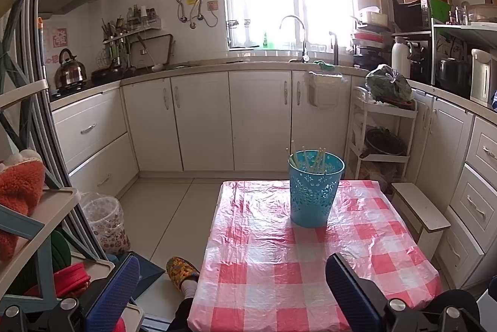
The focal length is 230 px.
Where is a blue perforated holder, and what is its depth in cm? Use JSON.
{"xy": [314, 190], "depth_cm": 48.0}
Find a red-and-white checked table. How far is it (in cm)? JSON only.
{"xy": [289, 277], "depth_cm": 42.5}
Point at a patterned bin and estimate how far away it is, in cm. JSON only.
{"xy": [108, 224], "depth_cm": 92.5}
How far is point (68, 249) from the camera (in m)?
0.334
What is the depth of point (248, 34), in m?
1.568
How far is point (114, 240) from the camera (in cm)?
97.7
